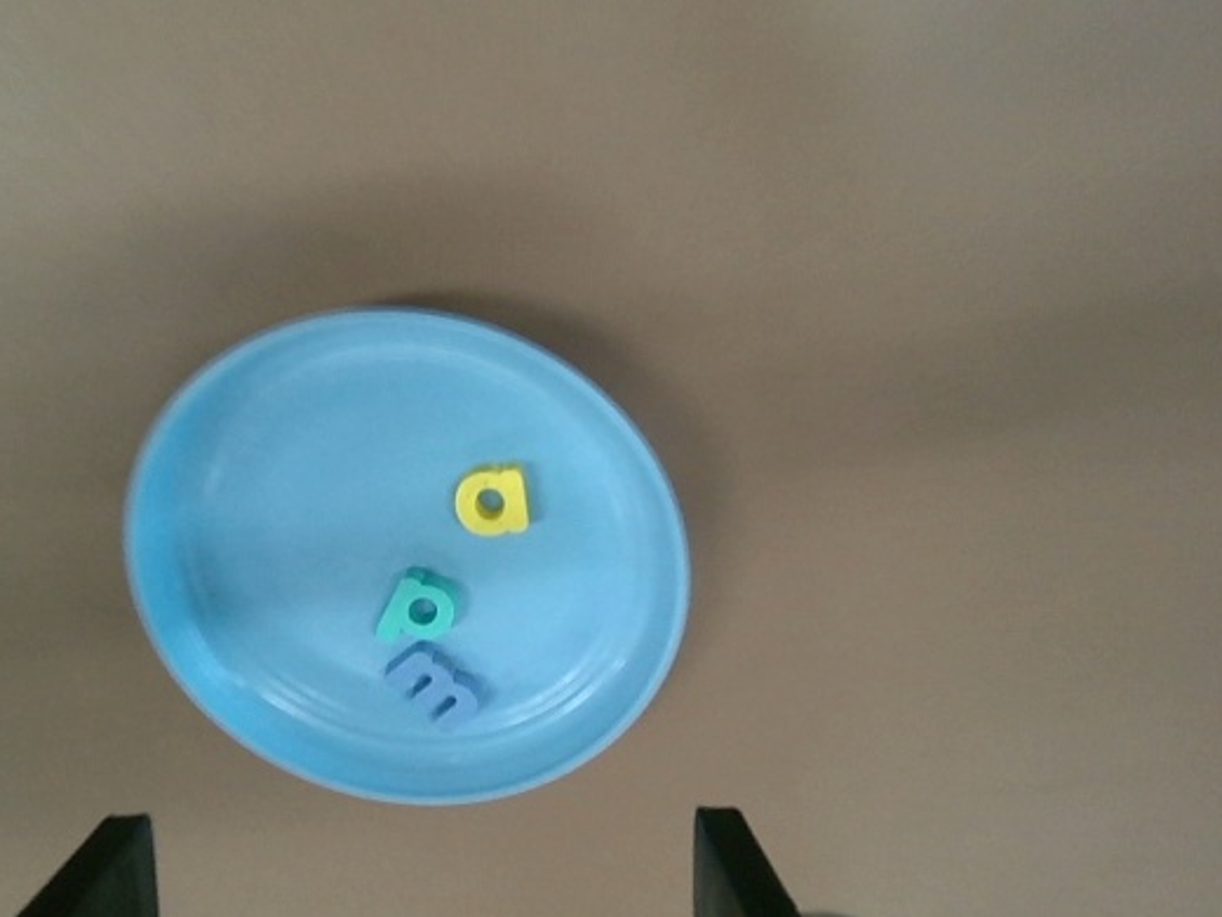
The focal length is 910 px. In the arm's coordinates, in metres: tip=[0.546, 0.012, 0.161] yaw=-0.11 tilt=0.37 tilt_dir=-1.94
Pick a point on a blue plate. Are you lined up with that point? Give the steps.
Blue plate: pixel (299, 473)
Going straight down, the gripper lands at: (503, 450)
Offset right in the image ≈ -0.073 m
Offset up in the image ≈ -0.010 m
Image right, in the arm's axes = (cos(yaw), sin(yaw)) = (cos(-0.11), sin(-0.11)) = (0.994, -0.110)
Image up, in the arm's axes = (-sin(yaw), cos(yaw)) = (0.110, 0.994)
Move = offset right × image right + offset up × image up = -0.073 × (0.994, -0.110) + (-0.010) × (0.110, 0.994) = (-0.074, -0.002) m
Target = tip + move = (0.546, 0.012) + (-0.074, -0.002) = (0.472, 0.010) m
Length of the move = √((-0.074)² + (-0.002)²) = 0.074 m
Lined up (within 0.02 m)? 0.074 ≥ 0.02, so no
